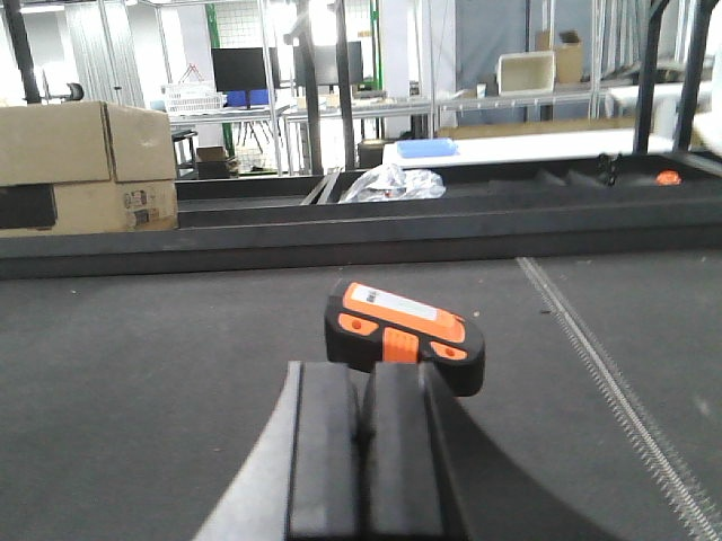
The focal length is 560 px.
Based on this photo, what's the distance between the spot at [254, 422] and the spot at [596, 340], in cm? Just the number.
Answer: 40.0
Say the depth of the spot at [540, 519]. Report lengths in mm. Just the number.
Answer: 71
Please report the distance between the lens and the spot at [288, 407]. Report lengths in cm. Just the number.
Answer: 10.2
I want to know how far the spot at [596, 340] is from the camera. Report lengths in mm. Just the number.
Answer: 655
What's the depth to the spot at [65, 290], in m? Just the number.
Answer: 0.933
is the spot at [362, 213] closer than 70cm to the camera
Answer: no
